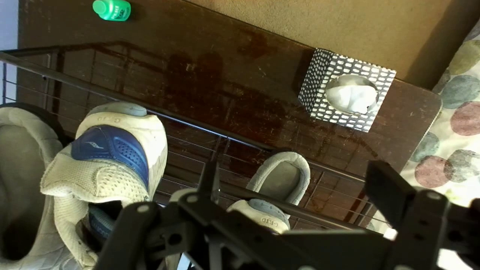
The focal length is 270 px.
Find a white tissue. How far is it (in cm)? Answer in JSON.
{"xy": [350, 98], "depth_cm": 46.6}
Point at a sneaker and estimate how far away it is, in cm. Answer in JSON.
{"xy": [104, 173], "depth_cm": 20.7}
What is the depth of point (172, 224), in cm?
11.0
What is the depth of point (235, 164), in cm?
68.4
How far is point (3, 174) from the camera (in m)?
0.286
